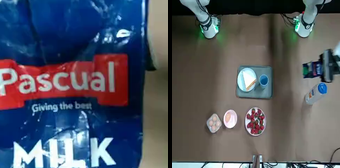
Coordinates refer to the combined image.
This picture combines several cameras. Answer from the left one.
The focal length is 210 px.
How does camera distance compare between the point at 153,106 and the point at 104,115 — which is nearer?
the point at 104,115

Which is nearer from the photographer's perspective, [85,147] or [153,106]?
[85,147]

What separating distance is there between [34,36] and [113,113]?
4.0 cm

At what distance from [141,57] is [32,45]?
3.9 centimetres

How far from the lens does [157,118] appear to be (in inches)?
24.30

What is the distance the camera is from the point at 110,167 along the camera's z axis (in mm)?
81

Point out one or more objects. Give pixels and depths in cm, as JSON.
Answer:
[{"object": "carton", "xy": [64, 95], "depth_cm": 8.2}]

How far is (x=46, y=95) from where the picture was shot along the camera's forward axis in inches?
3.26

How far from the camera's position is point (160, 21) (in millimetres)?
702

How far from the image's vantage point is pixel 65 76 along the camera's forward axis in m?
0.081

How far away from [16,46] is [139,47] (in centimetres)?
4.4

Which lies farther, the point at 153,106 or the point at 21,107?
the point at 153,106

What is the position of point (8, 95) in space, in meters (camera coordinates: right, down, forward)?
(-0.028, 0.005, 0.082)

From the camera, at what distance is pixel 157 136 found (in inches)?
23.79

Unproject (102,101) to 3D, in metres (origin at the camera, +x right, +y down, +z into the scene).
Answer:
(0.007, 0.006, 0.080)

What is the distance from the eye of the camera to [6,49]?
3.11 inches

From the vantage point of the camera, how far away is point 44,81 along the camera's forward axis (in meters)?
0.082
